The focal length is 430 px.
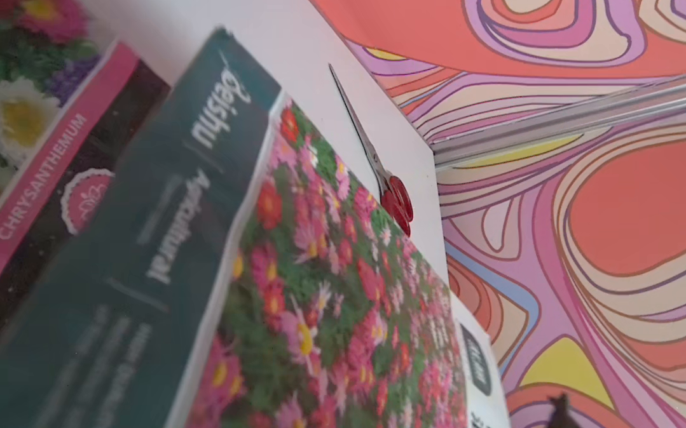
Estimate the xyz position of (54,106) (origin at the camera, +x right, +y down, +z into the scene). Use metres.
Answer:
(-0.100, -0.036, 0.163)

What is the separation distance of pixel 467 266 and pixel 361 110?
1.139ft

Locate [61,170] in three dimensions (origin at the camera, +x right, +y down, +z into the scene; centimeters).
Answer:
(-9.6, -1.5, 16.1)

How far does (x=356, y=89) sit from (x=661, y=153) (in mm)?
462

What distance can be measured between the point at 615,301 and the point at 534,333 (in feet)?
0.381

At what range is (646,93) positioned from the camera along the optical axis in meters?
0.560

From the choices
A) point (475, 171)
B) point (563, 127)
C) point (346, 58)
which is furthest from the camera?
point (475, 171)

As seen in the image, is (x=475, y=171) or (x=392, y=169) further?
(x=475, y=171)

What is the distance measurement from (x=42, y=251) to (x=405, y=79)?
456 millimetres

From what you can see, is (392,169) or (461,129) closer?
(392,169)

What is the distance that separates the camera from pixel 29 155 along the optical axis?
153 millimetres

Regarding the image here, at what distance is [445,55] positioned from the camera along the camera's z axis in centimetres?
49.5

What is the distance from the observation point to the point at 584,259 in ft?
1.878

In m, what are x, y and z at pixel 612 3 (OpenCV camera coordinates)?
(0.296, -0.217, 0.423)

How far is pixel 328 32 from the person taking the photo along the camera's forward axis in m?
0.380

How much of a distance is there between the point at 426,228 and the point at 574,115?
302mm

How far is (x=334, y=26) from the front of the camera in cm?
43.0

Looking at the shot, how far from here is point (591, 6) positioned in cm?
42.8

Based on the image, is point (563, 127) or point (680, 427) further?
point (563, 127)

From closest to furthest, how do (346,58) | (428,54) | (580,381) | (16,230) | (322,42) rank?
(16,230)
(322,42)
(346,58)
(428,54)
(580,381)

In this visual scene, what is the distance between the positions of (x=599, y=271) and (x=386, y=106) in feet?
1.214

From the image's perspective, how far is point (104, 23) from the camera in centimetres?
18.5

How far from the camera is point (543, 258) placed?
0.601 metres
